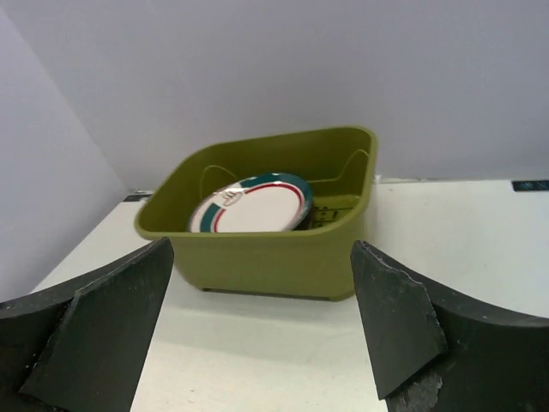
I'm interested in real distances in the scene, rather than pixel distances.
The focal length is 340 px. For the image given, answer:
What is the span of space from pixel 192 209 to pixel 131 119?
367mm

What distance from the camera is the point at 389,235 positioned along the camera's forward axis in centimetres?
58.1

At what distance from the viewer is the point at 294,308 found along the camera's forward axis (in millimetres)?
519

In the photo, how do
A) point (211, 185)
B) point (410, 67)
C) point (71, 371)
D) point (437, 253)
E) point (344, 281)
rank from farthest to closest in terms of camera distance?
point (211, 185) > point (410, 67) > point (437, 253) > point (344, 281) > point (71, 371)

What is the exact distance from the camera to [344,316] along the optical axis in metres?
0.48

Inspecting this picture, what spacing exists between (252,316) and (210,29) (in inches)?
21.16

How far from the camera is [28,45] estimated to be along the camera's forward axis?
32.07 inches

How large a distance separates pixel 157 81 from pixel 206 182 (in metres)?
0.28

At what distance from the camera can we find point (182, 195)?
65.5 cm

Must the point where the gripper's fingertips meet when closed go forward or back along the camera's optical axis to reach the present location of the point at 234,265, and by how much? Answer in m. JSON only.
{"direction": "forward", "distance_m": 0.351}

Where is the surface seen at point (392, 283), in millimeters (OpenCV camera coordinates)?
(35, 22, 100)

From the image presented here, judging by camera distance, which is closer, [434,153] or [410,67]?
[410,67]

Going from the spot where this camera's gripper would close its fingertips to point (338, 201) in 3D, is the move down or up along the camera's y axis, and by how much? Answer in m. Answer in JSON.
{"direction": "up", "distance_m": 0.036}

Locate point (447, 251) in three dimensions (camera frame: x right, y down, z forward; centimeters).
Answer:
(26.8, 6.2, 51.8)

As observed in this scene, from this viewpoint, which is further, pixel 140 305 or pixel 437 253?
pixel 437 253

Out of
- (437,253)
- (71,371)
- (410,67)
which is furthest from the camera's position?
(410,67)

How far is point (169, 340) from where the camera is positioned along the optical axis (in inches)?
21.58

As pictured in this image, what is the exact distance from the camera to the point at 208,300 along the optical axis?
23.15 inches

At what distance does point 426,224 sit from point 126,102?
74.5cm

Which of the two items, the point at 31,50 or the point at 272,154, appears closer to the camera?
the point at 272,154

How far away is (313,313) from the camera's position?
1.644 feet

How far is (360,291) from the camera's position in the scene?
0.14 meters

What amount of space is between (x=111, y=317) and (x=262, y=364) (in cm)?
41.1

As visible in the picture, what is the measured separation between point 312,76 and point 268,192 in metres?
0.24

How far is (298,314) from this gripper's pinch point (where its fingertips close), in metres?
0.39

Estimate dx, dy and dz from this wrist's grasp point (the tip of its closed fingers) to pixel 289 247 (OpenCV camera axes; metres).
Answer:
(0.025, 0.030, 0.280)

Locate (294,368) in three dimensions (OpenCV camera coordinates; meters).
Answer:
(0.026, 0.209, 0.444)
